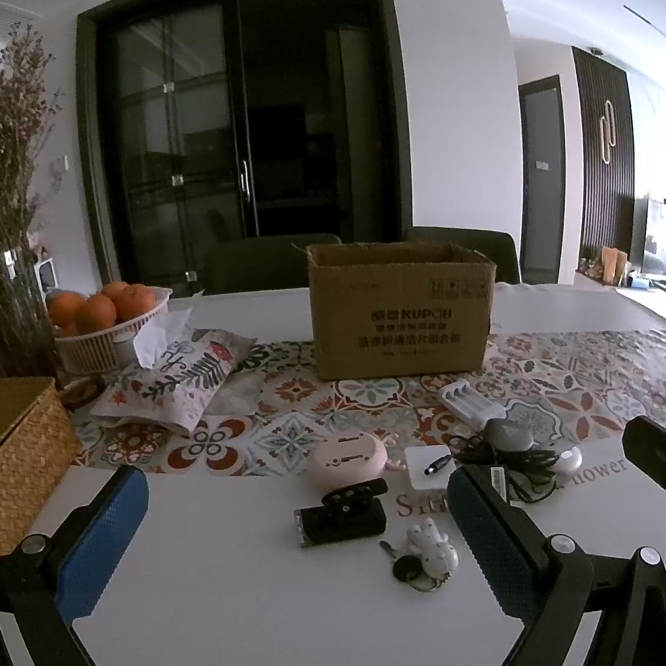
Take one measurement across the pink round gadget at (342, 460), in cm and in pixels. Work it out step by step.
Physical span ≈ 7.0 cm
Opposite edges: (307, 471), (385, 448)
Span in the image = sqrt((385 - 307)^2 + (471 - 448)^2) = 81 px
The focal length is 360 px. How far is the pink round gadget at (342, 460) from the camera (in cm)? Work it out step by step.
Depth = focal length * physical span / span in the image = 360 * 7.0 / 81 = 31.1 cm
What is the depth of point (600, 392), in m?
0.380
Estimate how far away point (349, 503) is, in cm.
25.3
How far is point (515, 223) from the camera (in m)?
1.462
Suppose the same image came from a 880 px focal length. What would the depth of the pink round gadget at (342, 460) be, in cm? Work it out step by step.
Depth = focal length * physical span / span in the image = 880 * 7.0 / 81 = 76.0 cm
